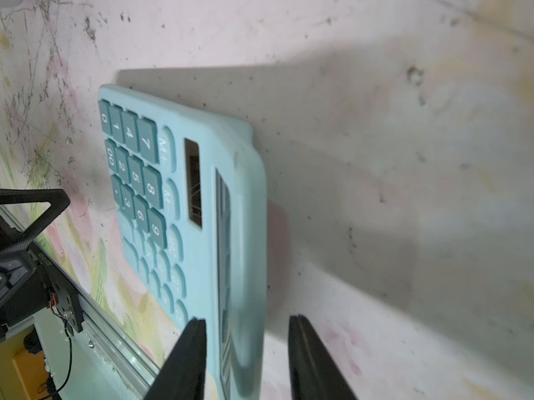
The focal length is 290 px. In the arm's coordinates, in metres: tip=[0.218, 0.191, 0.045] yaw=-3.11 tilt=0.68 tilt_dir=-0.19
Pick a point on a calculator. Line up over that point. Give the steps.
Calculator: pixel (184, 161)
Where the gripper would land: (245, 333)
Gap right in the image ≈ -0.036 m
Gap up in the image ≈ 0.047 m
Image right, in the arm's axes = (cos(yaw), sin(yaw)) = (cos(-3.11), sin(-3.11)) = (-1.000, -0.032)
Image up, in the arm's axes = (-sin(yaw), cos(yaw)) = (0.032, -1.000)
Move = gap right × image right + gap up × image up = -0.036 × (-1.000, -0.032) + 0.047 × (0.032, -1.000) = (0.038, -0.046) m
Target = tip + move = (0.218, 0.191) + (0.038, -0.046) = (0.256, 0.145) m
Distance to move = √(0.038² + (-0.046)²) = 0.060 m
Lined up already (within 0.02 m)? 0.060 ≥ 0.02, so no
